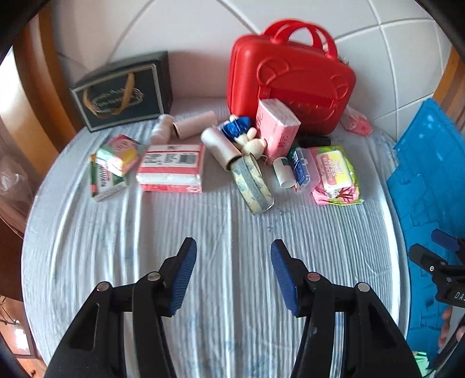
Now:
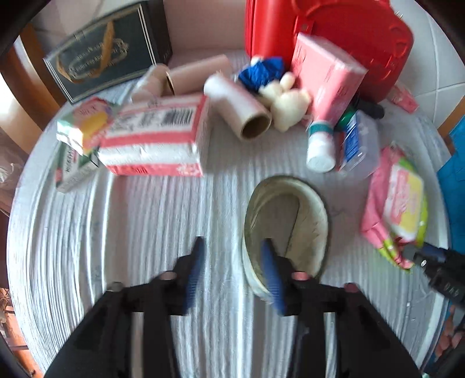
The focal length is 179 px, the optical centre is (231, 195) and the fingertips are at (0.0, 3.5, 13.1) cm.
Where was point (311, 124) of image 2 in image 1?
[268, 159]
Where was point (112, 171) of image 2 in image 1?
[143, 188]
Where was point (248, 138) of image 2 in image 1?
[230, 170]
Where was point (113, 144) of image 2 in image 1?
[147, 171]
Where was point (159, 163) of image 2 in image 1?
[177, 184]
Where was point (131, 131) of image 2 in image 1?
[160, 165]
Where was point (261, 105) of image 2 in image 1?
[237, 149]
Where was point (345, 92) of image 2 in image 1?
[286, 139]
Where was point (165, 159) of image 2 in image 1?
[180, 182]
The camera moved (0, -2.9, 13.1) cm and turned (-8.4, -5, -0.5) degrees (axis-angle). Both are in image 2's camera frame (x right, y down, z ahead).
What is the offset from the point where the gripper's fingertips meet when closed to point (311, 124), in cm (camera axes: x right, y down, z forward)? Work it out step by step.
Same point in image 1: (268, 159)
Lens distortion: too large to triangulate
Depth by eye: about 18.9 cm
Right of the camera: about 9.7 cm
Down from the camera: about -8.7 cm
From the fingertips = (right, down, depth) - fingertips = (9.7, -8.7, 18.9) - (0.0, 3.5, 13.1) = (9.7, -12.2, 5.8) cm
Between the fingers? no
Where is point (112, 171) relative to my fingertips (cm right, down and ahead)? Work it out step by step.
Same point in image 1: (143, 188)
Lens distortion: too large to triangulate
Depth by eye: about 16.9 cm
Right of the camera: about -13.6 cm
Down from the camera: about -2.8 cm
From the fingertips = (right, down, depth) - fingertips = (-13.6, -2.8, 16.9) - (0.0, 3.5, 13.1) = (-13.6, -6.3, 3.8) cm
Between the fingers? no
